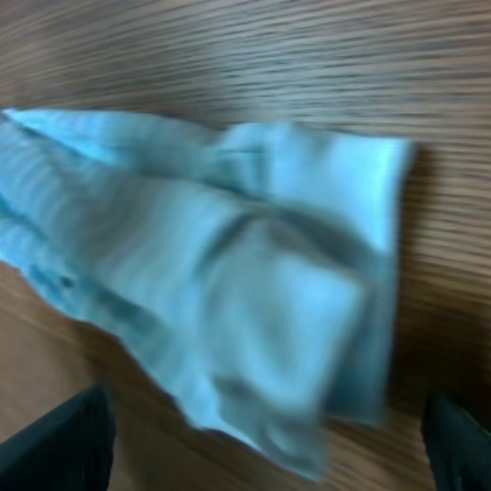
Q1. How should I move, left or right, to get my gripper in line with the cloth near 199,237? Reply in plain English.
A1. Relative to my fingers, the cloth near 199,237 is on my left.

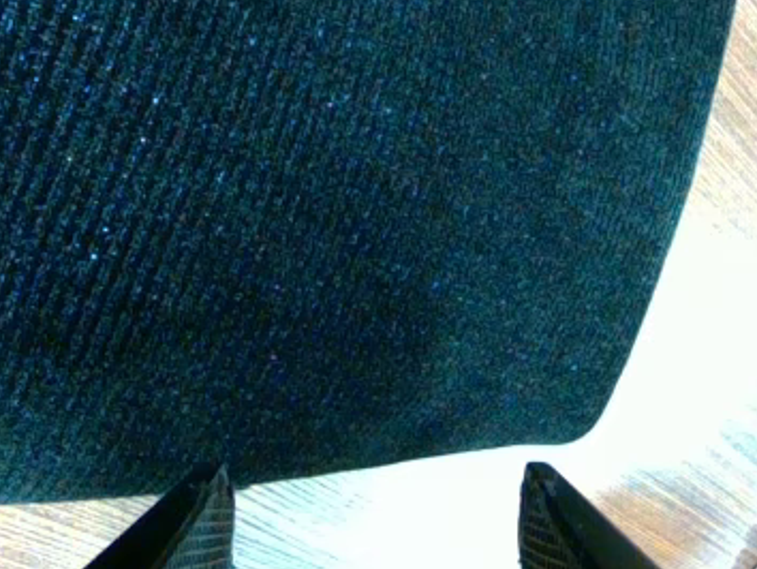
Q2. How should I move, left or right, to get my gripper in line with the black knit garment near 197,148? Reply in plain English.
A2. Relative to my fingers, the black knit garment near 197,148 is on my left.

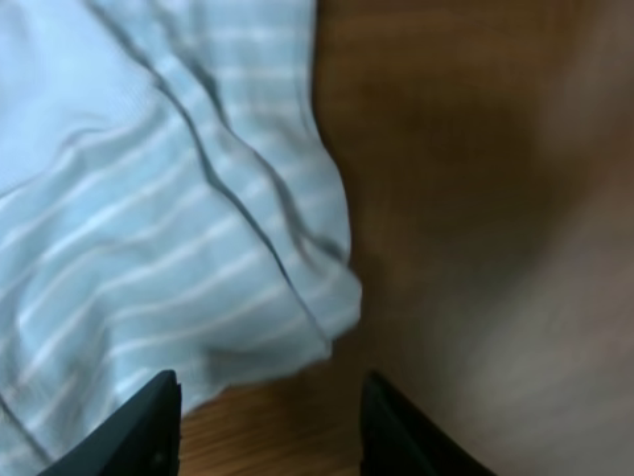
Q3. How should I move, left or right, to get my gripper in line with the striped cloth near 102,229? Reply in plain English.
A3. Relative to my fingers, the striped cloth near 102,229 is on my left.

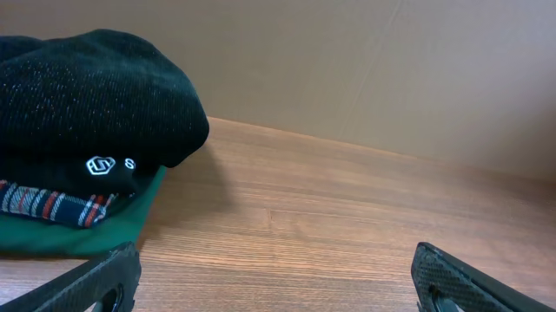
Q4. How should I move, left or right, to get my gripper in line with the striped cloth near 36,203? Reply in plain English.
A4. Relative to my fingers, the striped cloth near 36,203 is on my left.

